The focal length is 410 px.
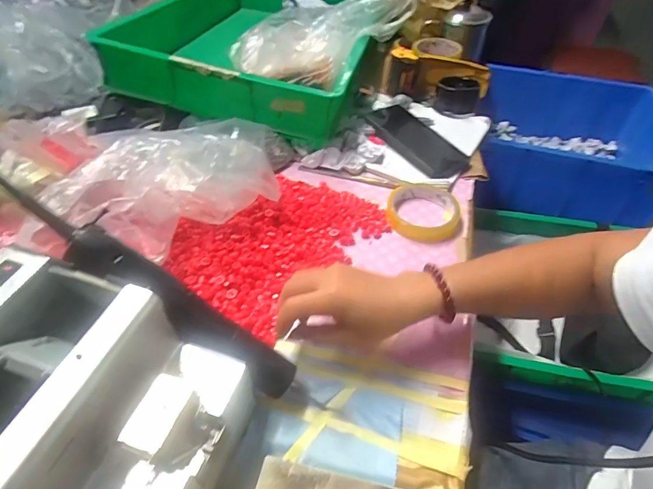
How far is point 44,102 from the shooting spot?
0.654 meters

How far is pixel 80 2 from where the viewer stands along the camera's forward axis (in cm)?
107.6

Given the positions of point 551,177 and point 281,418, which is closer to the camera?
point 281,418

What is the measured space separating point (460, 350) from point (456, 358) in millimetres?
11

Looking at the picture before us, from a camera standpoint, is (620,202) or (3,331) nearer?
(3,331)

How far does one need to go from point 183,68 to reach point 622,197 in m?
1.061

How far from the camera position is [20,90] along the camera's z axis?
24.93 inches

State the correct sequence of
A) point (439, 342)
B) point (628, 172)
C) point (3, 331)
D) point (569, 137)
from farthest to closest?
point (569, 137), point (628, 172), point (439, 342), point (3, 331)

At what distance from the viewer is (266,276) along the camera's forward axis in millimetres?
441

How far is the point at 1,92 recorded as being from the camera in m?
0.686

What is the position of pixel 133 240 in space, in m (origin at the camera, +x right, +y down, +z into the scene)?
(-0.194, -0.004, 0.408)

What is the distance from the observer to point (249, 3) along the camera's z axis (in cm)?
120.0

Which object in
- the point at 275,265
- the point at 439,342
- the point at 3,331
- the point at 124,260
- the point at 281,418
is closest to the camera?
the point at 3,331

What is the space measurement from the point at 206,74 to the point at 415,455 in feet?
1.774

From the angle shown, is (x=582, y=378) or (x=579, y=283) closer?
(x=579, y=283)

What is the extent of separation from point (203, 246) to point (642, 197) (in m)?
1.093

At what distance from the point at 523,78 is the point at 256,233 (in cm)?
127.6

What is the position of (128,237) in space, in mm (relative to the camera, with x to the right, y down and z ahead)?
(-197, -7, 404)

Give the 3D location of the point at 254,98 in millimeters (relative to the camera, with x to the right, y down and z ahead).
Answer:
(-104, -211, 586)

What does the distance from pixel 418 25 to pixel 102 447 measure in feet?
3.242

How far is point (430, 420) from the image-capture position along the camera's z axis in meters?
0.351

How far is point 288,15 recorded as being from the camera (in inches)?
33.58

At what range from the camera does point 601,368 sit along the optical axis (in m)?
0.726
